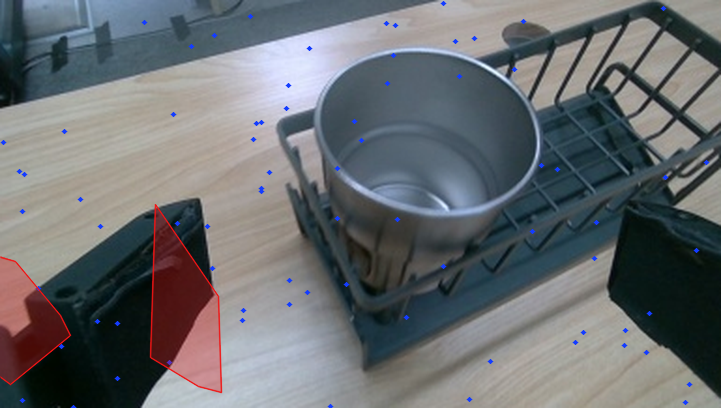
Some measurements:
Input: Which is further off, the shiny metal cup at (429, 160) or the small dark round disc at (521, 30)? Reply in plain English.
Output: That would be the small dark round disc.
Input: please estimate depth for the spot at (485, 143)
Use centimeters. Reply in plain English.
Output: Around 17.6 cm.
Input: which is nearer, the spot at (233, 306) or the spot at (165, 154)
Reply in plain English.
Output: The spot at (233, 306).
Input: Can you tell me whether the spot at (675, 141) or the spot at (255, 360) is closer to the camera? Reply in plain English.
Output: The spot at (255, 360), by the look of it.
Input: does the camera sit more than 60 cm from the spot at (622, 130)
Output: No
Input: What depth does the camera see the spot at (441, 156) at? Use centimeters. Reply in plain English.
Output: Roughly 19.3 cm.
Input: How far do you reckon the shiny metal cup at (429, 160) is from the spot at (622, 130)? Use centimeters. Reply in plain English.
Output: The distance is about 15.9 cm.
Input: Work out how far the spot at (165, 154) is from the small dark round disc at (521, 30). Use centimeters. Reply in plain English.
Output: About 32.8 cm, straight-line.
